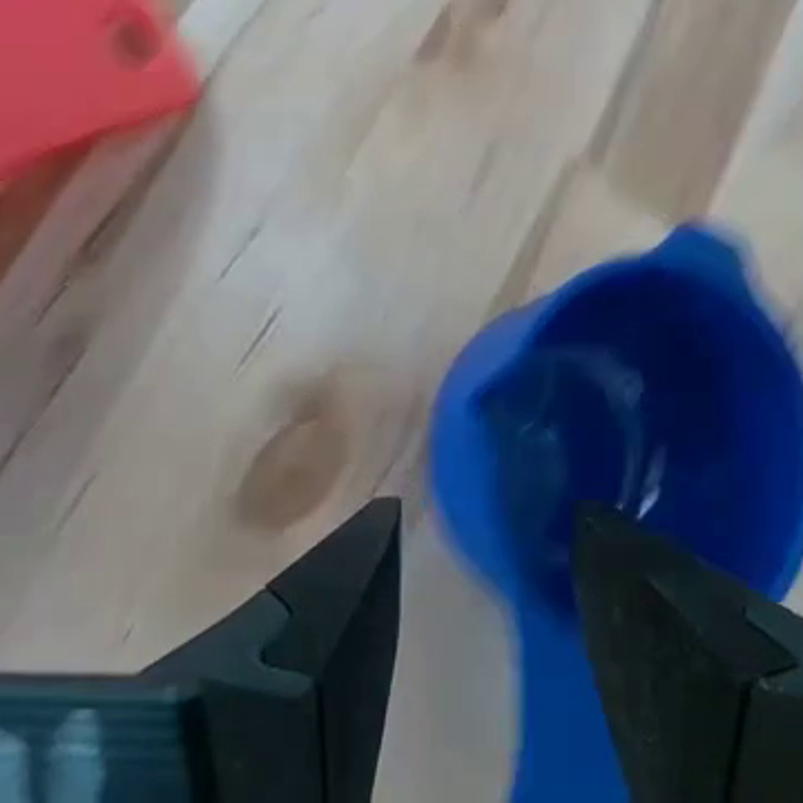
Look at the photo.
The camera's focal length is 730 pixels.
1. Tool tip moves 4 inches along its heading. Still short of the bowl at x=661, y=447 afterwards?
No.
2. Is the bowl at x=661, y=447 further left than the gripper is?
No.
